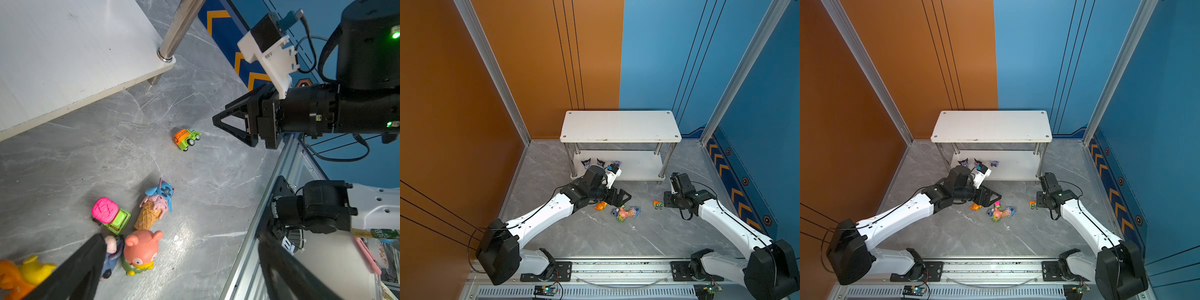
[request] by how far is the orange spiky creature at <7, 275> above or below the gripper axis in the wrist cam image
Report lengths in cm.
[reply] 7.2 down
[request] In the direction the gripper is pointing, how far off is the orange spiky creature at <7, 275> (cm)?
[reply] 2.4
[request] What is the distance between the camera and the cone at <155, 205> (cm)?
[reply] 24.1
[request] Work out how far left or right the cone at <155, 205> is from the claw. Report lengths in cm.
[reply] 3.6 to the left
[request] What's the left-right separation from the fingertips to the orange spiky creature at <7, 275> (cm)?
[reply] 15.1 to the left
